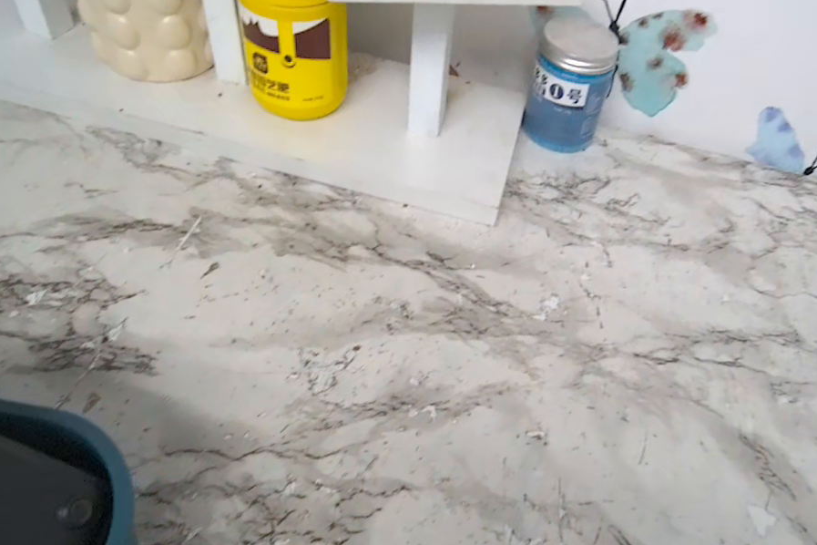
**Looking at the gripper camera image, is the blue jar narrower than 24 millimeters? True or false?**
False.

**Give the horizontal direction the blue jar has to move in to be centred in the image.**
Left.

